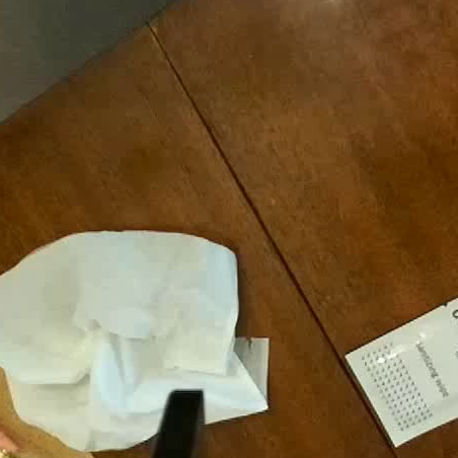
[INFO] estimated depth of the white napkin near [107, 314]: 42.1 cm
[INFO] breadth of the white napkin near [107, 314]: 14.8 cm
